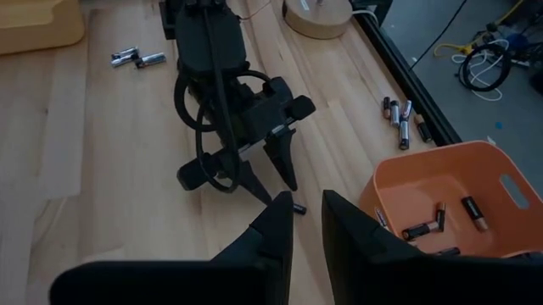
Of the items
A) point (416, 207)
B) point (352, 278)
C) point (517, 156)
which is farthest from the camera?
point (517, 156)

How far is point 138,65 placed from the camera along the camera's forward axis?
44.0cm

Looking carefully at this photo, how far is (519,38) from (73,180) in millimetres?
2910

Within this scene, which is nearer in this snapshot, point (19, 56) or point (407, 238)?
point (407, 238)

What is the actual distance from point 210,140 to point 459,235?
1.216 ft

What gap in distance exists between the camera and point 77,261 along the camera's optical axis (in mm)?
299

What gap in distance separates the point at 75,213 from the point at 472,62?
2408mm

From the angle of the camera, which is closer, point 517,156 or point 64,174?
point 64,174

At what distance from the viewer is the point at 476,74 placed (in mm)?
1880

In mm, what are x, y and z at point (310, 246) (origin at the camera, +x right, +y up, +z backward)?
(47, -116, -344)

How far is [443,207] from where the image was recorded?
0.387 m

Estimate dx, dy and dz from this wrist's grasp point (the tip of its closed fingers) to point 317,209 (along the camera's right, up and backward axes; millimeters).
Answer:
(49, -57, -261)

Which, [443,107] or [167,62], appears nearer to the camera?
[167,62]

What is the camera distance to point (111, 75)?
43.0 cm

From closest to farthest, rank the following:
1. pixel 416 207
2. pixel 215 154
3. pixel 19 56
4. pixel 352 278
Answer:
pixel 352 278, pixel 215 154, pixel 416 207, pixel 19 56

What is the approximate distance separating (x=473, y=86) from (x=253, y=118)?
207.9 cm

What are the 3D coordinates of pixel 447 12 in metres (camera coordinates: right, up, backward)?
(1.466, 1.187, -2.302)

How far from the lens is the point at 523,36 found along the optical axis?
211.5cm

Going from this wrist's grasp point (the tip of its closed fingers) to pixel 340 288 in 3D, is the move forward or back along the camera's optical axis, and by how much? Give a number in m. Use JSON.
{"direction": "back", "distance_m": 0.030}

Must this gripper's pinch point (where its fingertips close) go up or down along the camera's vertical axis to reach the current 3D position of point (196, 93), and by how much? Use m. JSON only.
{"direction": "up", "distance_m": 0.085}

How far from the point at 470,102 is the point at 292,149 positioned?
188.3 cm

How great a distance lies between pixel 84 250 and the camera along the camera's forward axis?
306 mm

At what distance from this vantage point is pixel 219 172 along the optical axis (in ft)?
1.012

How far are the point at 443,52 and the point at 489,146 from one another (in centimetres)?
203.7

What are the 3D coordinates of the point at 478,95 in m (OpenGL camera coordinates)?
(1.367, 0.387, -1.828)

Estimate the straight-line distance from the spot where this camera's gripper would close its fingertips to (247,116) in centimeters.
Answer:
18.4

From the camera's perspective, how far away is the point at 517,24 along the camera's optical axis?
225.8cm
